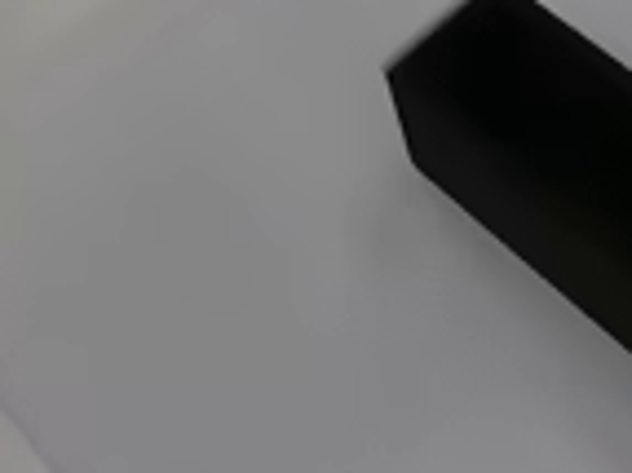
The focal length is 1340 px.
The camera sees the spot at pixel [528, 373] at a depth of 34.9 cm.
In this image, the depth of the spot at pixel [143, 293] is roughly 39.0 cm.
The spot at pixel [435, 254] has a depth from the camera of 37.3 cm.
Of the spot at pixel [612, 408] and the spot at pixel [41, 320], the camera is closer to the spot at pixel [612, 408].
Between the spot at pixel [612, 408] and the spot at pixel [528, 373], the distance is 2.4 cm.
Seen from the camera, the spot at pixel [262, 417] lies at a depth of 36.1 cm.
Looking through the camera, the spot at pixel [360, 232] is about 38.3 cm away.
